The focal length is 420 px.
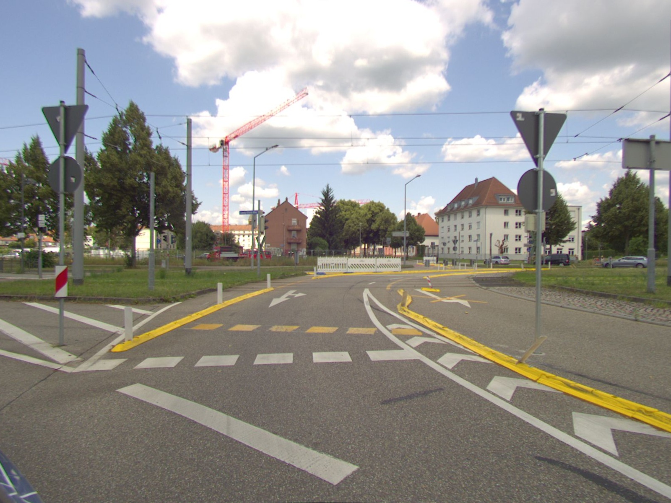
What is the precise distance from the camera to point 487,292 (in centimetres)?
1337

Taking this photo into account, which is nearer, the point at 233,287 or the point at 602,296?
the point at 602,296

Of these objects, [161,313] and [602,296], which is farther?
[602,296]

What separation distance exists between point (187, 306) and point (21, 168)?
3819 centimetres

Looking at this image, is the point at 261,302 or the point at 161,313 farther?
the point at 261,302

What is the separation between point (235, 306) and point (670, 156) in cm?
1204

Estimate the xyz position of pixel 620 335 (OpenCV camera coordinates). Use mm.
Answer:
(4344, 1248, 6487)

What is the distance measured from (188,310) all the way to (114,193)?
3211 cm

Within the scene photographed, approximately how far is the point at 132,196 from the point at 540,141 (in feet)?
123

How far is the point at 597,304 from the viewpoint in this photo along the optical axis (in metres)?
9.45

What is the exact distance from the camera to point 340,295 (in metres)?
13.0

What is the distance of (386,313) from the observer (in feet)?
29.9

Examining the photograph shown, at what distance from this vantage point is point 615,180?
181ft

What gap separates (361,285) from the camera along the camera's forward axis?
1761 cm

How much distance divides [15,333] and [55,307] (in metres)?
3.60

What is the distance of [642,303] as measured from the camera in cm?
948

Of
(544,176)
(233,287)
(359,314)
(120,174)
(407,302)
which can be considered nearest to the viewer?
(544,176)

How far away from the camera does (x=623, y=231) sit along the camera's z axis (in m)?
54.1

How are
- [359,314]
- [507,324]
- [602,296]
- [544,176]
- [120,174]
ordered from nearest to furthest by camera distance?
[544,176] → [507,324] → [359,314] → [602,296] → [120,174]

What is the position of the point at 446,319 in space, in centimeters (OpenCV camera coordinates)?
(216, 129, 821)

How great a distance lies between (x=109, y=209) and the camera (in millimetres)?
38398

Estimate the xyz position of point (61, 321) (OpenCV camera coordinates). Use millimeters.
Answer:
(-5666, 1407, 8510)

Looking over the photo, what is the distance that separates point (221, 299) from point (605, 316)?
31.2 ft
